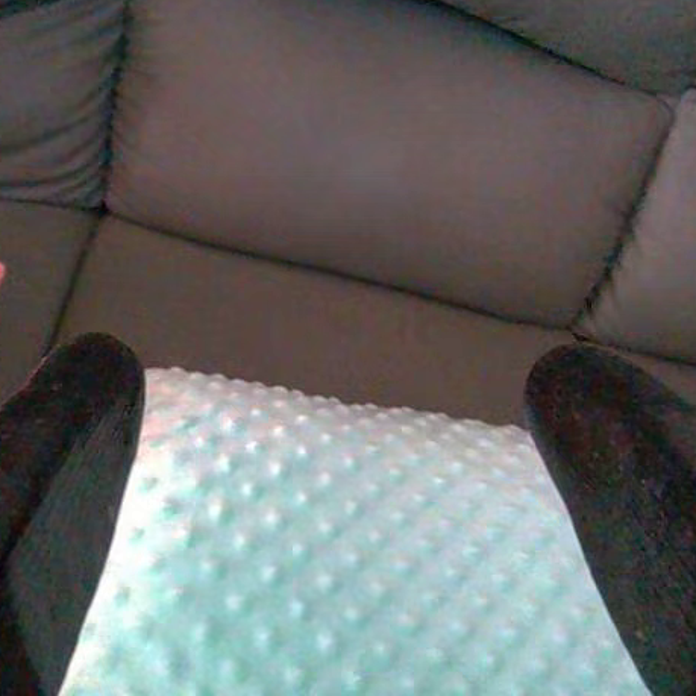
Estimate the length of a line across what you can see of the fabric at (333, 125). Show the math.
Real size: about 51.9 cm
Opposite edges: (124, 72), (633, 202)
Size in the image = sqrt((633 - 124)^2 + (202 - 72)^2) = 525 px
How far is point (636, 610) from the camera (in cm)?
7.3
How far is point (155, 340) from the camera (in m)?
0.49
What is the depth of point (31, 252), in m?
0.51
